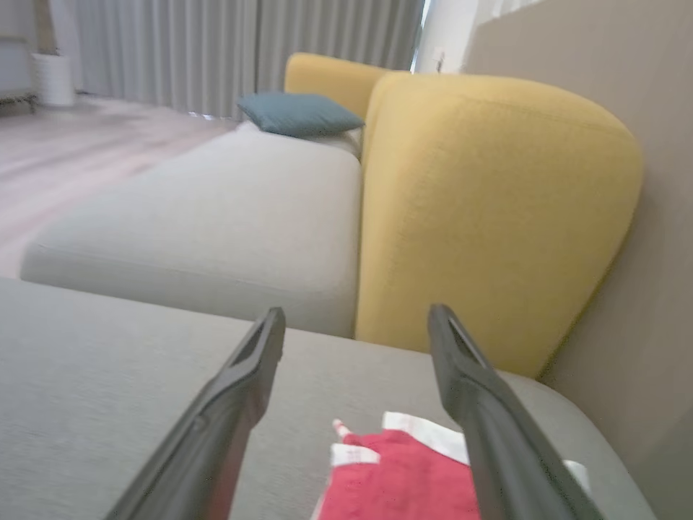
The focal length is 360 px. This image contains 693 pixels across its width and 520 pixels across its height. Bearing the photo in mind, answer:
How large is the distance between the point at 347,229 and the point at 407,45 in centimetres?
310.0

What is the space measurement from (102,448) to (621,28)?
0.874 m

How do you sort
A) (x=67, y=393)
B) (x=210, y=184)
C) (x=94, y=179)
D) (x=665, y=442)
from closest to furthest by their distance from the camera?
1. (x=67, y=393)
2. (x=665, y=442)
3. (x=210, y=184)
4. (x=94, y=179)

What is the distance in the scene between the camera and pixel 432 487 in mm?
197

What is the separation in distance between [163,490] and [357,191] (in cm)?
110.7

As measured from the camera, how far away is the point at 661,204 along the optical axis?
43.6 cm

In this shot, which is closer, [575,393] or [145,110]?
[575,393]

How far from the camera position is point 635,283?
0.446 metres

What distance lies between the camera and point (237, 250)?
61.0cm

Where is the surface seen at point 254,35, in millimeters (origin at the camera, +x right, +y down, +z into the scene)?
(-807, -1970, 3258)

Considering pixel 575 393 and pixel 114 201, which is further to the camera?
pixel 114 201

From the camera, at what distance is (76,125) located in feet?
8.104

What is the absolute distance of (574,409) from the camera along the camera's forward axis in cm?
42.2

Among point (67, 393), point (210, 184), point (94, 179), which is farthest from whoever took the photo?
point (94, 179)

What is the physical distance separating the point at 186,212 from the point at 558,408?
67.3 cm

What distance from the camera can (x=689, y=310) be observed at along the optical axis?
1.208ft

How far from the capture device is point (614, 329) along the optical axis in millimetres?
462

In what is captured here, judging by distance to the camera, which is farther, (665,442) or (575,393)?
(575,393)

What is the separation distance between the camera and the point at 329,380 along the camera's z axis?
36.0 cm

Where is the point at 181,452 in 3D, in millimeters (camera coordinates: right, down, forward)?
(-30, 35, 62)

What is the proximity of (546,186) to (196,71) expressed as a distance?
12.377 feet

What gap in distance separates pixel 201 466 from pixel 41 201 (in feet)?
5.954

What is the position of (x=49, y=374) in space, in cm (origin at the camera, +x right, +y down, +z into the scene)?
(-26.1, 10.0, 30.1)
